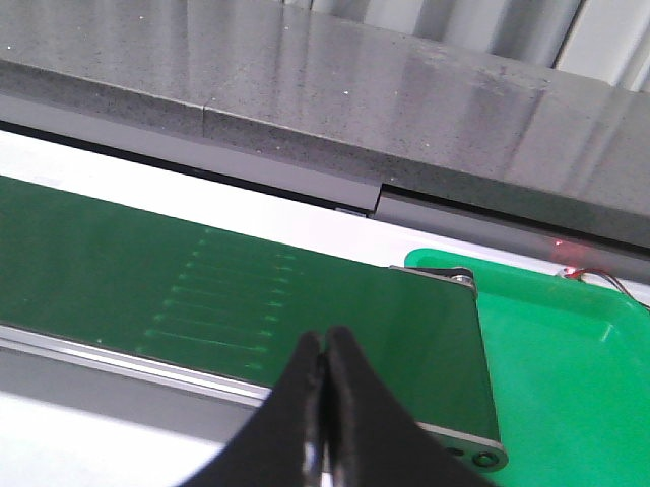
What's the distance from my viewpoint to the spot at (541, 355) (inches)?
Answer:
18.8 inches.
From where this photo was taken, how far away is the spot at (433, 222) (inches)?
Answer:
24.1 inches.
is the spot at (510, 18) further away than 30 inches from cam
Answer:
Yes.
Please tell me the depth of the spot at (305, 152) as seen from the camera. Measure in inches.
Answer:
22.6 inches.
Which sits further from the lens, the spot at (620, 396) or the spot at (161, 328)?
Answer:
The spot at (620, 396).
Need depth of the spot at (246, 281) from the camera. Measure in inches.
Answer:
15.1 inches.
